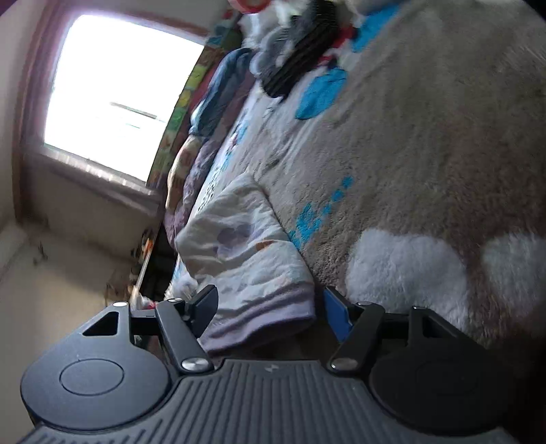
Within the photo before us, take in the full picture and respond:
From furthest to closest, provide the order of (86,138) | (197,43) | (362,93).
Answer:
(86,138) > (197,43) > (362,93)

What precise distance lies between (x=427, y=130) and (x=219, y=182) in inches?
26.76

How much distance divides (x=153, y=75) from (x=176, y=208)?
41.18 inches

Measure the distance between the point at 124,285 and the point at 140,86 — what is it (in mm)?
1687

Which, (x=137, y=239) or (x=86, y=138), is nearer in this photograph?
(x=86, y=138)

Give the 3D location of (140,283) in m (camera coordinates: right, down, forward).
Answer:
(-0.925, 0.376, 1.598)

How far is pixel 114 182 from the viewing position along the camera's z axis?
169.3 cm

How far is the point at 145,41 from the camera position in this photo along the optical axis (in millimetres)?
1312

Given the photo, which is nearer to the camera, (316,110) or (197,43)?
(316,110)

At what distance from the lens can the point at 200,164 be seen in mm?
1345

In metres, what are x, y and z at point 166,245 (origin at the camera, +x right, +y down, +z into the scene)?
(-0.938, 0.134, 2.126)

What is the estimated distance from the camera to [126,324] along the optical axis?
0.224 ft

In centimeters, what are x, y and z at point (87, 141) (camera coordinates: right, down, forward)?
(-155.2, -75.0, 162.2)

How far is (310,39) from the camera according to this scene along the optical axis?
0.285m

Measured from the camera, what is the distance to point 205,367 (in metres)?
0.056

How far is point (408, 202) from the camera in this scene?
0.104m

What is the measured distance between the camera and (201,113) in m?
1.230

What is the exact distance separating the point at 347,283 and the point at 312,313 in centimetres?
2.5

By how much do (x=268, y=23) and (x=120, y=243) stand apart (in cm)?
219.5

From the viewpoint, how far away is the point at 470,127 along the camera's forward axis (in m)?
0.077

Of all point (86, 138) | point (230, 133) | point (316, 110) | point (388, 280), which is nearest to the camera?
point (388, 280)

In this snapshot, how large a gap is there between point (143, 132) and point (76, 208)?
0.982 m

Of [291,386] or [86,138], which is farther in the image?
[86,138]
